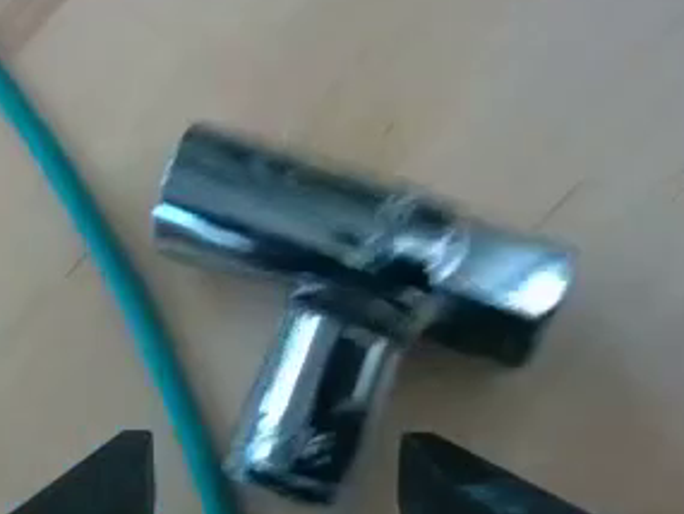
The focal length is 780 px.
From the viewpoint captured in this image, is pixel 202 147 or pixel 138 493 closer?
pixel 138 493

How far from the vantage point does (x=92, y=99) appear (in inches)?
5.19

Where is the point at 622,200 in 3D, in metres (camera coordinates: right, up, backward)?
(0.041, 0.008, -0.127)

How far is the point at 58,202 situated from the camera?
12.9cm

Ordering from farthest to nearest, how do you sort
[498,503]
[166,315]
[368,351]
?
1. [166,315]
2. [368,351]
3. [498,503]

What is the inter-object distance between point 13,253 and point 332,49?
0.064 m

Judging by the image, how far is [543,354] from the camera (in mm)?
124

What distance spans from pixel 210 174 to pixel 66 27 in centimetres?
4.7

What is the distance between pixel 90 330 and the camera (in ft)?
0.413

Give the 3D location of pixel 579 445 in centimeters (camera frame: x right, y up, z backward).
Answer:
(3.5, -2.8, -12.2)

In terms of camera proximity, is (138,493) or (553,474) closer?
(138,493)

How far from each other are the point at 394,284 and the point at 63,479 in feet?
0.166

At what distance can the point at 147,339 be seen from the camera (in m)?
0.123

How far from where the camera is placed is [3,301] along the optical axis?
0.416 ft

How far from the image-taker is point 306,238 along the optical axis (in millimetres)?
109

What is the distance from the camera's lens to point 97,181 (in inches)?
5.11

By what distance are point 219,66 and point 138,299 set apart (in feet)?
0.136

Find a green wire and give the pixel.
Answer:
(97, 231)
